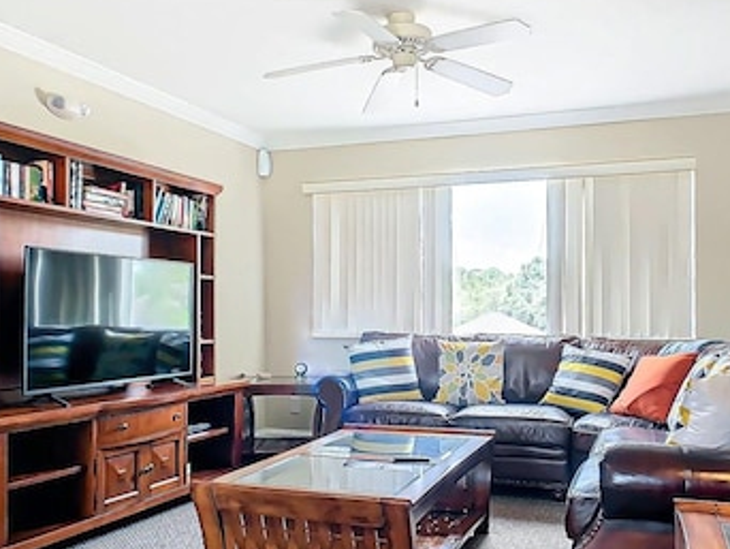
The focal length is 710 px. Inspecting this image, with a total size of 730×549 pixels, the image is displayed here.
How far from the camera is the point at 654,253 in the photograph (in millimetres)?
4738

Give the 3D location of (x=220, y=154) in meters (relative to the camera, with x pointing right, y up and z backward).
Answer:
(-1.06, 0.88, -5.39)

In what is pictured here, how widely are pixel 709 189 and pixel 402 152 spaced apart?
223 centimetres

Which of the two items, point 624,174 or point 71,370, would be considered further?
point 624,174

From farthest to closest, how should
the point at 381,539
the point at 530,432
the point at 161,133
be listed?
1. the point at 161,133
2. the point at 530,432
3. the point at 381,539

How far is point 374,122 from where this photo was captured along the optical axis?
536 centimetres

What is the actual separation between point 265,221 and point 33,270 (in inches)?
107

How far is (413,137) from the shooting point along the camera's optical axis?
215 inches

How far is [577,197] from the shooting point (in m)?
4.97

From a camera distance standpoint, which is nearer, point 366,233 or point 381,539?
point 381,539

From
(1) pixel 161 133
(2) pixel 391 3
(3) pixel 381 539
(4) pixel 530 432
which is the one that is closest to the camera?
(3) pixel 381 539

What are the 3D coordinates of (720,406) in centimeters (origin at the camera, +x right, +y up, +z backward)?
(112, -42, -214)

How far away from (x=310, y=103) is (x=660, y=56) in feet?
7.29

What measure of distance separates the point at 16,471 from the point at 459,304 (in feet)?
10.3

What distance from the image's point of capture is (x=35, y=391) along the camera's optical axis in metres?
3.31

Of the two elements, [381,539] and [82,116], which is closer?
[381,539]

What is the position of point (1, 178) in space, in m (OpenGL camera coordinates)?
(-1.59, 0.42, -3.25)

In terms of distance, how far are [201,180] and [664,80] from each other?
2981 millimetres

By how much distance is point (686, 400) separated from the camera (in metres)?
2.35

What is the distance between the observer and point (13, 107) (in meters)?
3.71

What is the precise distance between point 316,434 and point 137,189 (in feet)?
6.13

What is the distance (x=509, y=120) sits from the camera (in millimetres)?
5126

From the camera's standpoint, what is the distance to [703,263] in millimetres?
4587
